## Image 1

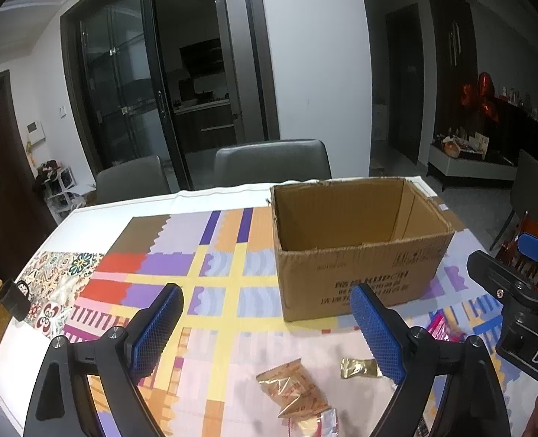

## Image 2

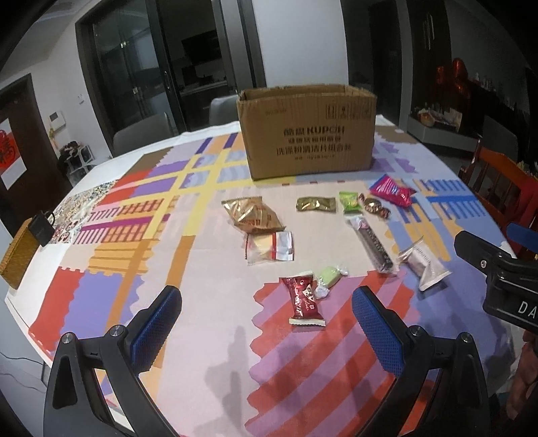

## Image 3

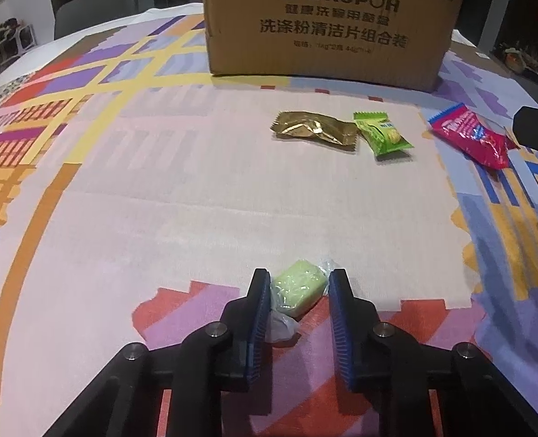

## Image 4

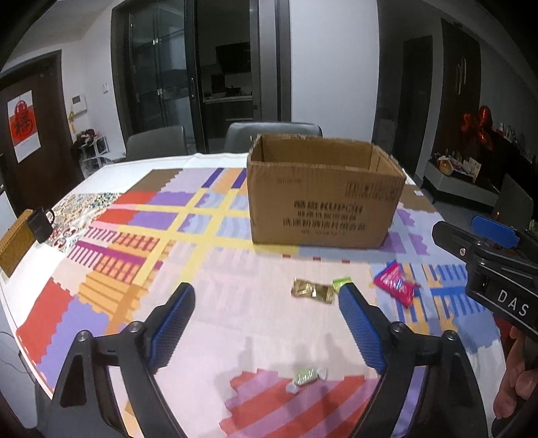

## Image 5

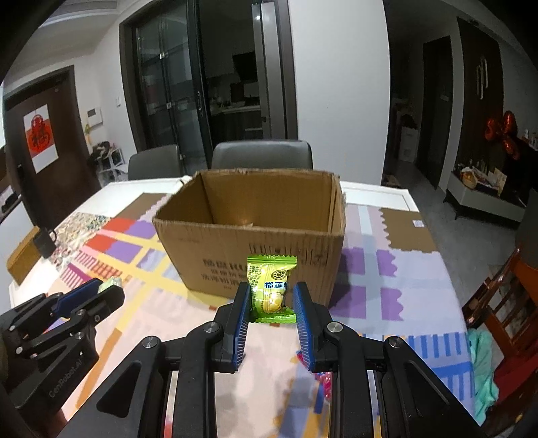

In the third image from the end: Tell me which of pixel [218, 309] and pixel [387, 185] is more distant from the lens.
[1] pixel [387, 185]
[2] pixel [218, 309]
[1]

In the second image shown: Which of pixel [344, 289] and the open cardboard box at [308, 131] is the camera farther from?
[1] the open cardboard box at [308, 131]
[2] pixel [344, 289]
[1]

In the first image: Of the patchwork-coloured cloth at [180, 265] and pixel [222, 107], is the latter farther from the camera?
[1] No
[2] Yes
[2]

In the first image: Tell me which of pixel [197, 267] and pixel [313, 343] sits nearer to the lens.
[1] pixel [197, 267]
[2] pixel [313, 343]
[2]

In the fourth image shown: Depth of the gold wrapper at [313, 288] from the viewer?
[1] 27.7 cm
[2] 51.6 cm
[1]

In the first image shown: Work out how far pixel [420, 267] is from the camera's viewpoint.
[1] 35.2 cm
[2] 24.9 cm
[2]

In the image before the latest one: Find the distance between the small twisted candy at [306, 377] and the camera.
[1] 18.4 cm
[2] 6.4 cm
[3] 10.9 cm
[1]

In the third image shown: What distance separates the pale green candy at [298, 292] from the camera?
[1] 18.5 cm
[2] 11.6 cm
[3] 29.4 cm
[2]

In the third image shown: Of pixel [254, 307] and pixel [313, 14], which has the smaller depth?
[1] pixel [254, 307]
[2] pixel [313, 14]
[1]

